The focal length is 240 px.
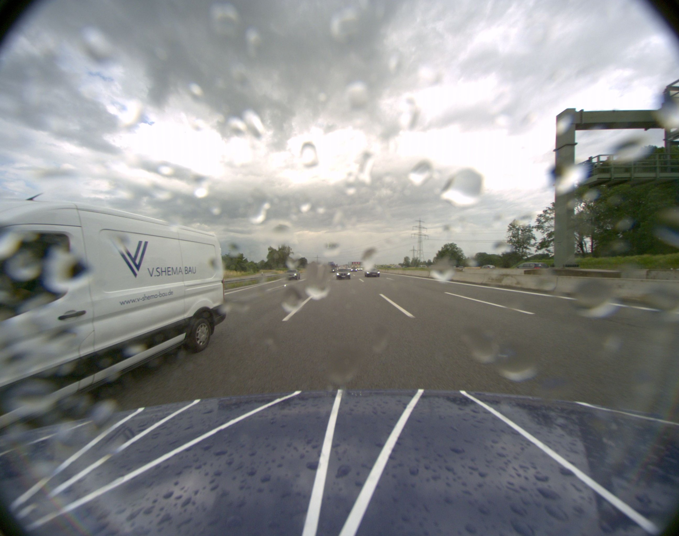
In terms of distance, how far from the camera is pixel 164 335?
144 inches

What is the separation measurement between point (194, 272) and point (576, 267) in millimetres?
18052

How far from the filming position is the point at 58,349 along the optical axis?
2.29m

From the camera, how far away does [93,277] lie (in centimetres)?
267

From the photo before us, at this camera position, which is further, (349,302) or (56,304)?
(349,302)

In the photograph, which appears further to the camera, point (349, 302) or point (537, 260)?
point (537, 260)

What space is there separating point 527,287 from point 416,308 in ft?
28.4

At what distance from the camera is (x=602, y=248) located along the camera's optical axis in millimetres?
64269

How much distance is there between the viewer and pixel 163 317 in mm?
3639

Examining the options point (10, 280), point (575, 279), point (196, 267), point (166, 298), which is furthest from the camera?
point (575, 279)

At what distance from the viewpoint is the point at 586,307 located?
8483 mm

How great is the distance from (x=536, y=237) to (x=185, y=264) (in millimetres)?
98121

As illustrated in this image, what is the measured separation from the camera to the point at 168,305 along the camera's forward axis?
373cm

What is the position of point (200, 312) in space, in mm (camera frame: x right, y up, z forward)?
(-2686, -804, 4564)

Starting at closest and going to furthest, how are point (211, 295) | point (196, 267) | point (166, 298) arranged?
point (166, 298) → point (196, 267) → point (211, 295)

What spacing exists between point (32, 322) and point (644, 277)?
20.3 meters

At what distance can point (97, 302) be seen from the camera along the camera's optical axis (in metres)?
2.69

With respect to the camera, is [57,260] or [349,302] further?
[349,302]

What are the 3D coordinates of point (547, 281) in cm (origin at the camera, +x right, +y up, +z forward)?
(1062, -55, 1229)

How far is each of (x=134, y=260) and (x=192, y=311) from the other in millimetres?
1434

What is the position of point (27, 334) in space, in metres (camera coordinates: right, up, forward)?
(-2.71, -0.55, 2.06)

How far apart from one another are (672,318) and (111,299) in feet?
41.1

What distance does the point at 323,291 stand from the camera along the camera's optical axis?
1677 centimetres
